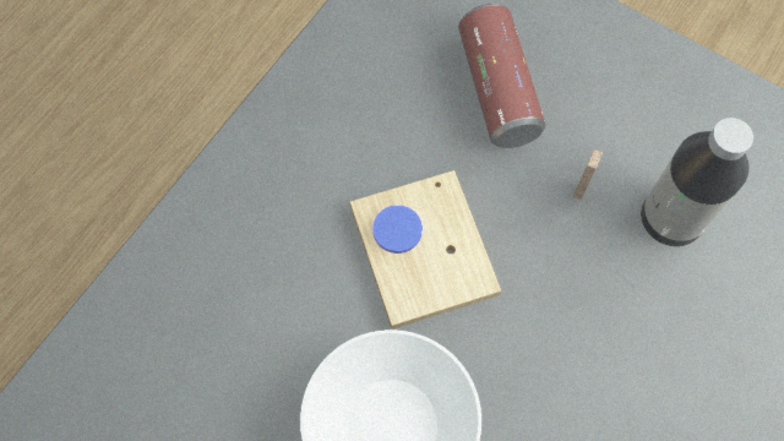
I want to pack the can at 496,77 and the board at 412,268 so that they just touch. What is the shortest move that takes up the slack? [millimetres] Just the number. 44
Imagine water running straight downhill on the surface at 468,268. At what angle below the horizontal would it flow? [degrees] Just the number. 0
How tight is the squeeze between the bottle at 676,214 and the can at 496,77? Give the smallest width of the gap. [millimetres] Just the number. 112
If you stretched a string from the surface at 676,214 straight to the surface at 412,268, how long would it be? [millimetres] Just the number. 233
